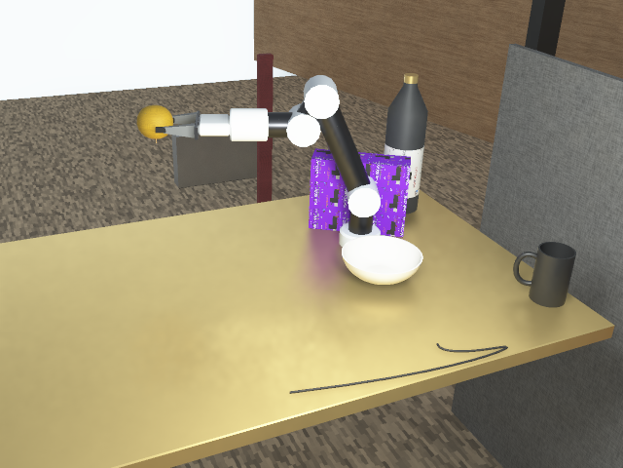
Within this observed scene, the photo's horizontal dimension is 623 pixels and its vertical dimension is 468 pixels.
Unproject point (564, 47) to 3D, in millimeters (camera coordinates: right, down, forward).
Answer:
(1449, -1069, 4109)

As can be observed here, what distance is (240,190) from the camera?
385.4 cm

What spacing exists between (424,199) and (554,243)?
45.0 centimetres

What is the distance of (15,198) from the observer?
3.666 m

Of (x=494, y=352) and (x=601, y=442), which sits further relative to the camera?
(x=601, y=442)

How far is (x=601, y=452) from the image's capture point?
173.7cm

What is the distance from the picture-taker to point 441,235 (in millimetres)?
1554

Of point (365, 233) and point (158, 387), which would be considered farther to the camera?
point (365, 233)

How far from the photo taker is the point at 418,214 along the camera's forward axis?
5.390 ft

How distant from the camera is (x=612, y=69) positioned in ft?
12.877

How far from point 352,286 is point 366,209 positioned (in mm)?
169

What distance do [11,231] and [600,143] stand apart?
2698 millimetres

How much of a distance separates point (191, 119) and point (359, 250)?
42.1 cm

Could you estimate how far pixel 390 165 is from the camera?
1.471 metres

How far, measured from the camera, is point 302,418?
103.5 centimetres

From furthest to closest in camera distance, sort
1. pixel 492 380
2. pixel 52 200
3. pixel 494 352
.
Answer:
pixel 52 200
pixel 492 380
pixel 494 352

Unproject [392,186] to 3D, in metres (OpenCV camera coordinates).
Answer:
(0.169, -0.098, 1.491)
